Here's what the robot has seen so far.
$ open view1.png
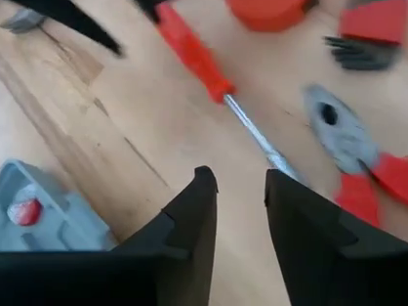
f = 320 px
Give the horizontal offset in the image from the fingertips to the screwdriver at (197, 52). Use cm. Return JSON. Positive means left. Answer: {"left_cm": 2.1}
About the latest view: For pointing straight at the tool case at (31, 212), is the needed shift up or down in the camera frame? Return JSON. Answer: {"answer": "down"}
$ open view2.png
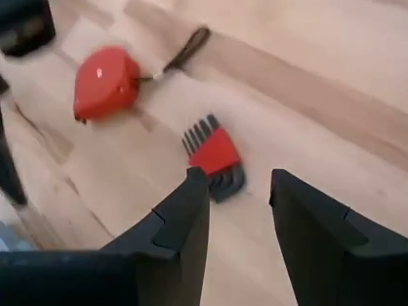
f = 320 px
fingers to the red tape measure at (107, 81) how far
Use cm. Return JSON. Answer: {"answer_cm": 19.6}
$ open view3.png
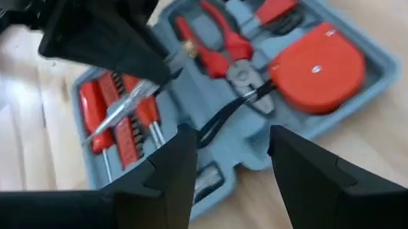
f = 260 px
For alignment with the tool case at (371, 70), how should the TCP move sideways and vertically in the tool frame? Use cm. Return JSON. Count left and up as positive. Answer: {"left_cm": -10.0, "up_cm": 0.9}
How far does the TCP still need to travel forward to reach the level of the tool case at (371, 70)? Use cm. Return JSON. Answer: {"answer_cm": 7.6}
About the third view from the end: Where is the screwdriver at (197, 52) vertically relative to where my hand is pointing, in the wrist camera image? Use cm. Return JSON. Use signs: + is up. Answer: {"up_cm": 3.1}
